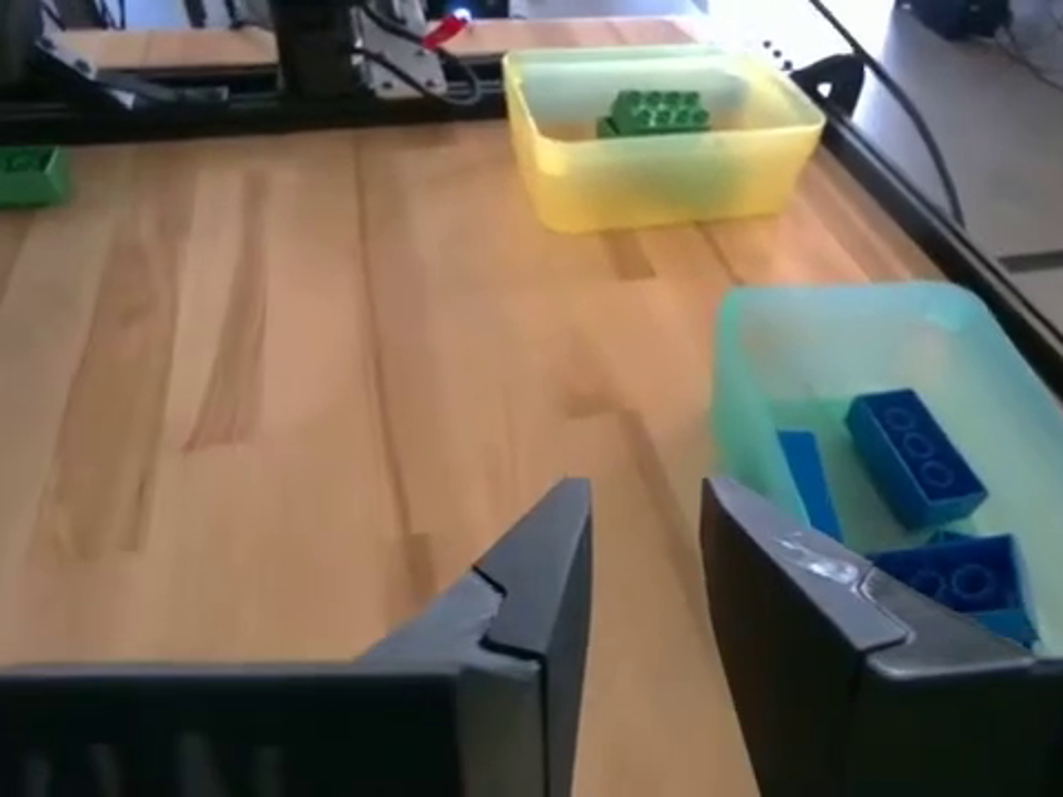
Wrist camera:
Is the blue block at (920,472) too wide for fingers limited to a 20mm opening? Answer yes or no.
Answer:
Yes
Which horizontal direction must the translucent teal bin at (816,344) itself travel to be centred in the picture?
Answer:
left
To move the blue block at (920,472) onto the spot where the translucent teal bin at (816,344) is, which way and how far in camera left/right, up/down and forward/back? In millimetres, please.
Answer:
left by 37, up by 58, forward by 29
